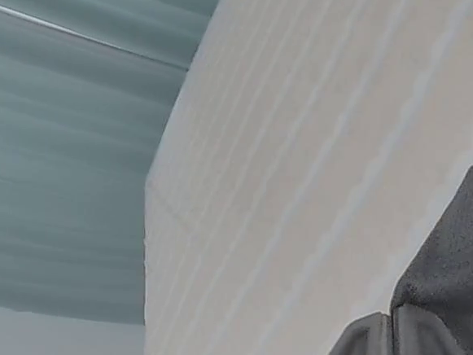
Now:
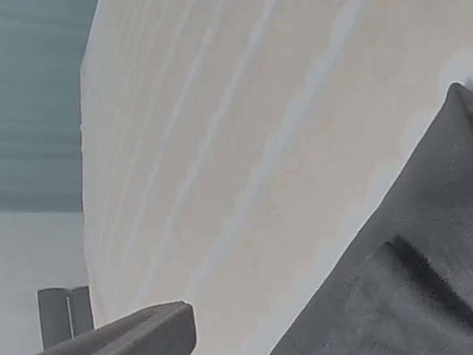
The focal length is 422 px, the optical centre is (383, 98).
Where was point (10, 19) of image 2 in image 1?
[74, 125]
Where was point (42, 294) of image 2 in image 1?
out of view
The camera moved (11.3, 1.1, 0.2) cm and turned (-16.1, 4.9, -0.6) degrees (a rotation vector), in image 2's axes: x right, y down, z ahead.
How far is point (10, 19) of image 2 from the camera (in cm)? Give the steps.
Match in image 1: (74, 125)
Lens distortion: too large to triangulate
Estimated depth ~ 123.6 cm
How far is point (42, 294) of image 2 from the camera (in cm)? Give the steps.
Match in image 1: out of view, so can't triangulate
Estimated depth ~ 169.8 cm
